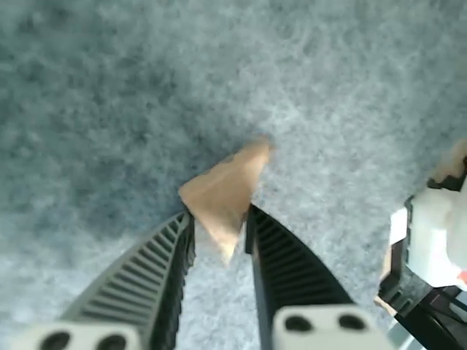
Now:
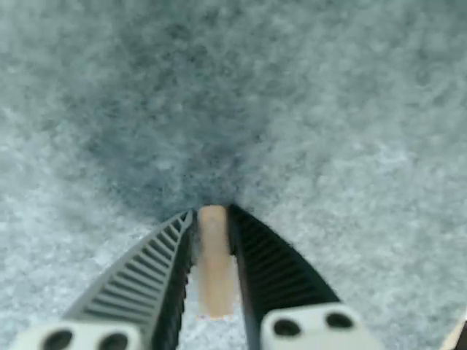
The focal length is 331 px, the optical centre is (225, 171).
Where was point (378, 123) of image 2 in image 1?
[261, 88]
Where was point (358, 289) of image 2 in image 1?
hidden
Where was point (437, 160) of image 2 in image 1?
[327, 106]
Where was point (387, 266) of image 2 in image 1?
[313, 216]
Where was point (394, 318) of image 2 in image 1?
[337, 259]
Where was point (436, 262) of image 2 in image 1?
[353, 198]
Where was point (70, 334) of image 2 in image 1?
on the gripper
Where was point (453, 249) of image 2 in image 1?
[366, 182]
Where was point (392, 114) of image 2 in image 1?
[273, 75]
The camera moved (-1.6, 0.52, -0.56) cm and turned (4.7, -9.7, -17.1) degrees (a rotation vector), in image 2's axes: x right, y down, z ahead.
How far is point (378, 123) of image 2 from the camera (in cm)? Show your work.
In image 1: (261, 88)
Lens distortion: small
Corrected for the turn = (261, 88) rotated by (-4.7, 9.7, 17.1) degrees = (337, 136)
Parallax in x = 337 − 378 = -41 px
Pixels from centre = 337 − 225 = 112 px
Depth = (focal length × move right − pixels from centre × move ahead) ÷ parallax = (331 × (-1.6) − 112 × (-0.56)) ÷ (-41) = (-529.6 − (-62.72)) ÷ (-41) = -466.88 ÷ (-41) = 11.4 cm
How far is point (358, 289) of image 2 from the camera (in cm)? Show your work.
In image 1: hidden, so can't triangulate
Depth by eye ≈ 15.2 cm
